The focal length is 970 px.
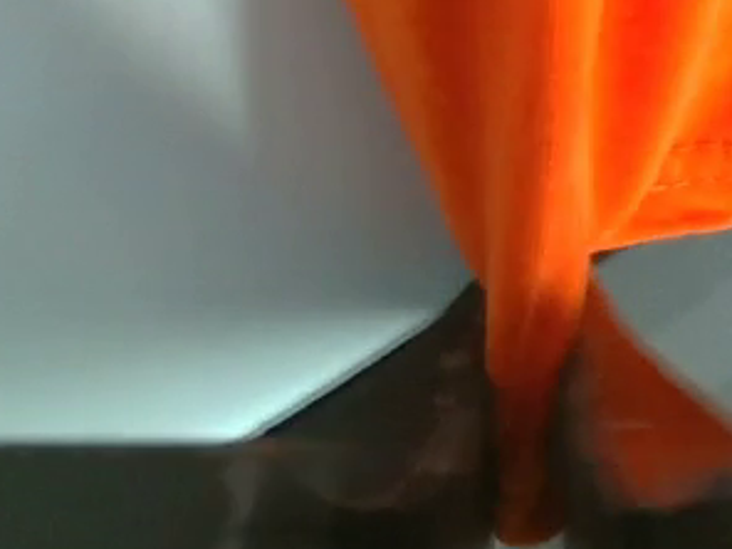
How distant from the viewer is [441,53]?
121 millimetres

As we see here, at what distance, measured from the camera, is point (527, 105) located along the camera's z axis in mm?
118

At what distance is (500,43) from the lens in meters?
0.118

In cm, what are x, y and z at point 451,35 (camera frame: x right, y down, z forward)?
(1.1, -3.0, 12.0)

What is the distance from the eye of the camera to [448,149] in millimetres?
126

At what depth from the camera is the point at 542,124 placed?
0.119 metres

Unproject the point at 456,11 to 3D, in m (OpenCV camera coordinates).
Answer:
(0.011, -0.033, 0.118)

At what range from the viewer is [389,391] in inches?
3.75

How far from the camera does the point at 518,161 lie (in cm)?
12.0

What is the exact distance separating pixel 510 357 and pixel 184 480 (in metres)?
0.087

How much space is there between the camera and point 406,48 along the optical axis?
0.120 meters

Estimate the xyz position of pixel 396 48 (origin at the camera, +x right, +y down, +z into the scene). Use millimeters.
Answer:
(4, -28, 119)

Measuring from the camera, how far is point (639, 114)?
14.3 centimetres
